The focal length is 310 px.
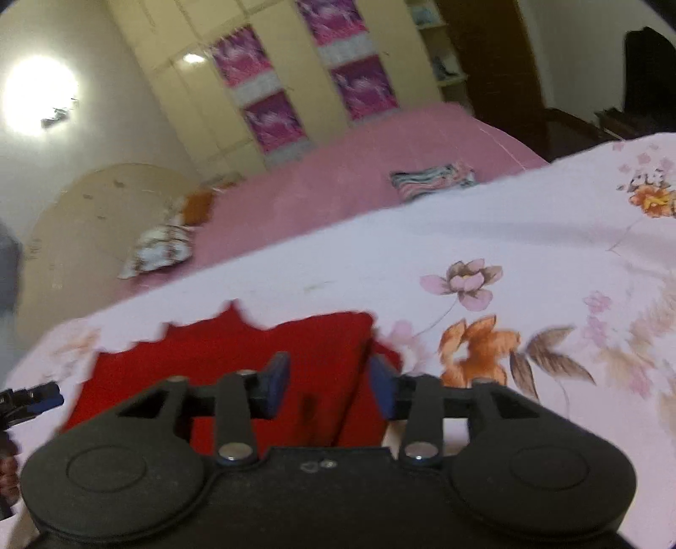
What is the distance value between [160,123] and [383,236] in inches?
102.12

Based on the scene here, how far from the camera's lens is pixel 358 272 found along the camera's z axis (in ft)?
0.94

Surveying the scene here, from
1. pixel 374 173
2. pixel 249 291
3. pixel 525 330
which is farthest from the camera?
pixel 374 173

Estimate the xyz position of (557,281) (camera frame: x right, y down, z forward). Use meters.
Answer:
(0.162, -0.006, 0.182)

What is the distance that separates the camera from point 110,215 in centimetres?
145.0

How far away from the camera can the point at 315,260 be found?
331mm

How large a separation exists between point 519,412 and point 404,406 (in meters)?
0.04

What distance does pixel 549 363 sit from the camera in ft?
0.49

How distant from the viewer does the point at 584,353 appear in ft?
0.45

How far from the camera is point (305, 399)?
0.20m

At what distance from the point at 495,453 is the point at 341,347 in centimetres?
16.4

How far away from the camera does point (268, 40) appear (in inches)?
68.60

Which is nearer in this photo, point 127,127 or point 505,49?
point 127,127

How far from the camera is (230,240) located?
129.9 cm

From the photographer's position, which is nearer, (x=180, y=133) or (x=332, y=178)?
(x=332, y=178)

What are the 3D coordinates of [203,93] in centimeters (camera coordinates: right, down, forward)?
(-103.4, -158.0, 200.4)

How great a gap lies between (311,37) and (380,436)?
2.50 meters

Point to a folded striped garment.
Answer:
(430, 180)
